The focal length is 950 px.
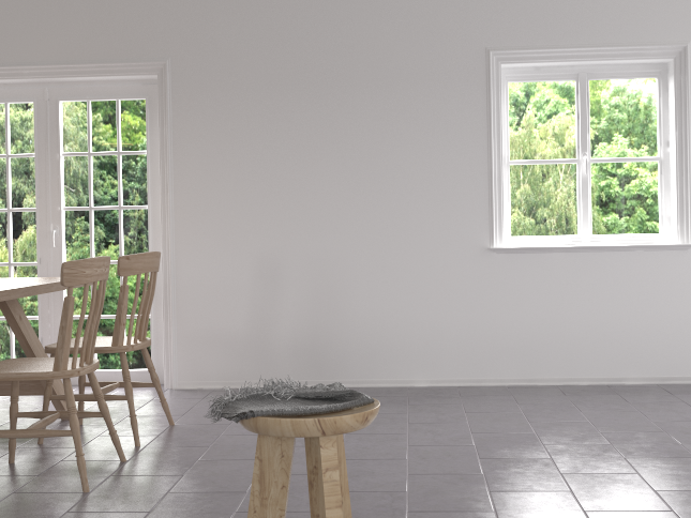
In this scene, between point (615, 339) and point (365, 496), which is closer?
point (365, 496)

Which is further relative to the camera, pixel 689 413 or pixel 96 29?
pixel 96 29

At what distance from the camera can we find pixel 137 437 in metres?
4.46

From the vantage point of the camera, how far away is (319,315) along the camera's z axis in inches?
235

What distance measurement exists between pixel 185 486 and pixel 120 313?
1095 mm

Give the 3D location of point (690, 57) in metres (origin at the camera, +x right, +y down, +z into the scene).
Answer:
(2.11, -1.24, 5.77)

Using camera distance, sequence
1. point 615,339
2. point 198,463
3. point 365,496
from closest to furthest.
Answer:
point 365,496 → point 198,463 → point 615,339

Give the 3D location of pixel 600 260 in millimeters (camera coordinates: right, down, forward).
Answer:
(1572, 9, 5852)

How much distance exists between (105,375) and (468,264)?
2487mm

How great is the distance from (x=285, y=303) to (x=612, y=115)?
2.40 meters

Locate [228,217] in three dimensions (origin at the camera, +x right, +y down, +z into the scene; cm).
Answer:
(-74, -26, 600)

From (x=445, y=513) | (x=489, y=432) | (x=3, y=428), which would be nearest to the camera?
(x=445, y=513)

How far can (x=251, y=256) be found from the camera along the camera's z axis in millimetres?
5998

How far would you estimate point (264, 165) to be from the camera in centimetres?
597

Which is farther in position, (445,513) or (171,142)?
(171,142)

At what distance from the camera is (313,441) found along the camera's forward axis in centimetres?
271

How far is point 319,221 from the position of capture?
596cm

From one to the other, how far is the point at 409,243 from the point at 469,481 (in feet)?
7.90

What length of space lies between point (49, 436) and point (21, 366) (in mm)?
356

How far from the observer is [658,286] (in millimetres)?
5834

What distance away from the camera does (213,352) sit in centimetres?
603

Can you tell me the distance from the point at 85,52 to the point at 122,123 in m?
0.51

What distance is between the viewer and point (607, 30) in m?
5.81
